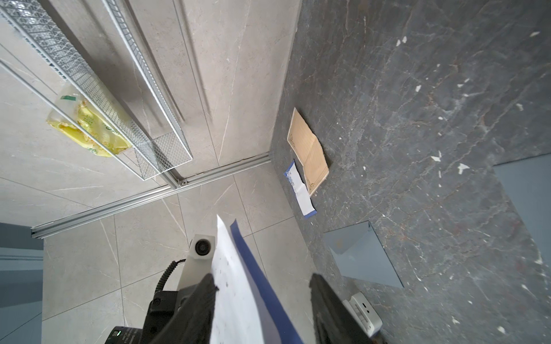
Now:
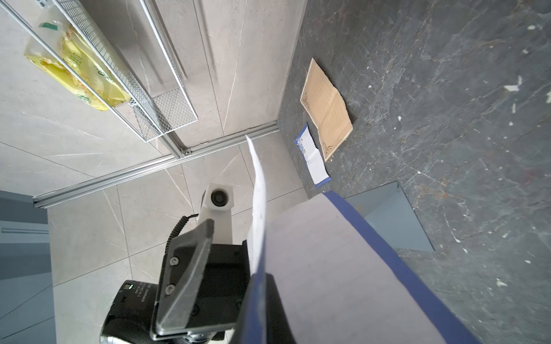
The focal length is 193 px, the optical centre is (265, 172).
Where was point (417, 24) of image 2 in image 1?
[368, 98]
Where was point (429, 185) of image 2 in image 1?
[392, 228]
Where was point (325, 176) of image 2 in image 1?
[312, 209]
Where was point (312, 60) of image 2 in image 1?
[295, 109]
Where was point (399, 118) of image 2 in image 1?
[364, 168]
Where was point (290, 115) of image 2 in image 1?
[280, 150]
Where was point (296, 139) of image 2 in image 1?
[285, 172]
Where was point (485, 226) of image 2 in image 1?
[436, 268]
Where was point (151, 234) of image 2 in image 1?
[145, 264]
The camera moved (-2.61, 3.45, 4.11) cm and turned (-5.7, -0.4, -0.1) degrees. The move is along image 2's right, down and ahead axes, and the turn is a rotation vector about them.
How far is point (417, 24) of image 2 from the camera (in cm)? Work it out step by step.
Match in image 1: (368, 98)
Lens distortion: small, but non-square pixels can throw off triangulation
Depth by eye ≈ 22.4 cm
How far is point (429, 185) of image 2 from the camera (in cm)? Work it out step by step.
Match in image 1: (392, 228)
Lens distortion: small
Corrected for the turn = (392, 228) rotated by (5.7, 0.4, 0.1) degrees = (391, 208)
Parallax in x = 391 − 429 = -38 px
Pixels from centre = 391 − 265 = 126 px
Depth = (focal length × move right − pixels from centre × move ahead) / parallax = (193 × (-2.61) − 126 × 4.11) / (-38) = (-503.73 − 517.86) / (-38) = -1021.59 / (-38) = 26.9 cm
